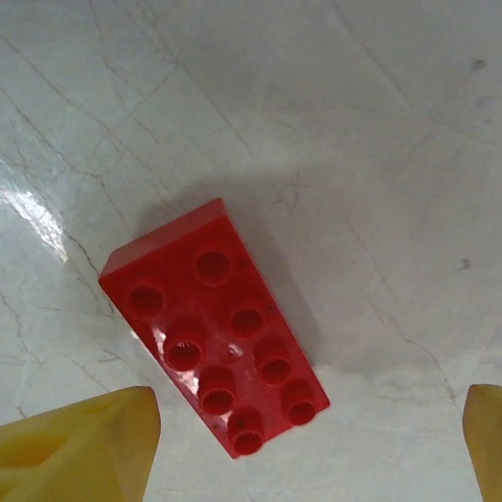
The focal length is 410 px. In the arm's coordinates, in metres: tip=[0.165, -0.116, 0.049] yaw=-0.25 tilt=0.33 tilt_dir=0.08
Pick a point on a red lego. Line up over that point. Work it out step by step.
Red lego: at (213, 329)
Going straight down, the gripper lands at: (290, 367)
Error right in the image: about -0.018 m
Error up in the image: about 0.014 m
Image right, in the arm's axes = (cos(yaw), sin(yaw)) = (cos(-0.25), sin(-0.25)) = (0.969, -0.247)
Image up, in the arm's axes = (-sin(yaw), cos(yaw)) = (0.247, 0.969)
Move = error right * image right + error up * image up = -0.018 * (0.969, -0.247) + 0.014 * (0.247, 0.969) = (-0.014, 0.018) m
Target = tip + move = (0.165, -0.116) + (-0.014, 0.018) = (0.151, -0.098) m
Distance to move = sqrt((-0.014)^2 + 0.018^2) = 0.023 m
Lined up already (within 0.02 m)? 0.023 >= 0.02, so no
